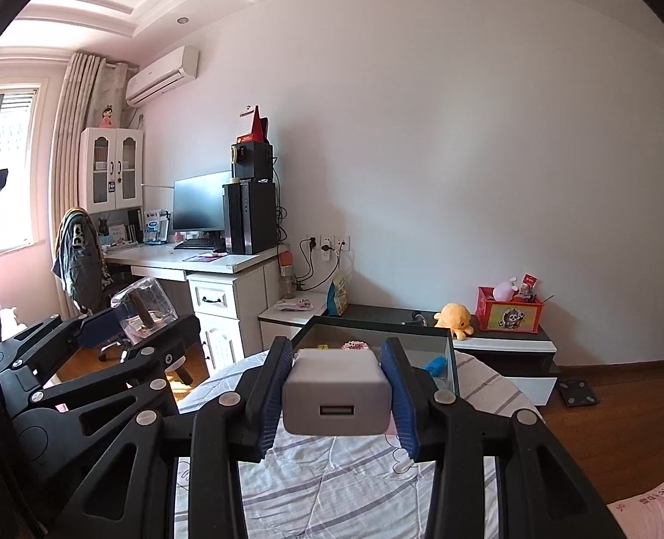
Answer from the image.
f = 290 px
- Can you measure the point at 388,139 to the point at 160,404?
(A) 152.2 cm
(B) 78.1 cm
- (A)
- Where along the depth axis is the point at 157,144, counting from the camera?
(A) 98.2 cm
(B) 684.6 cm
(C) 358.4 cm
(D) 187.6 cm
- (D)
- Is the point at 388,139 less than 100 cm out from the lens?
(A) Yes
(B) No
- (B)
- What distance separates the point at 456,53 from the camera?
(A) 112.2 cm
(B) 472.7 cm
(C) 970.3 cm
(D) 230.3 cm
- (A)
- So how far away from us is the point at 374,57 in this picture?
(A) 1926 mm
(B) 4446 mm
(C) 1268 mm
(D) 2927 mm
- (C)
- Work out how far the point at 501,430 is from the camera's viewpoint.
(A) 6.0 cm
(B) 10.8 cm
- (A)
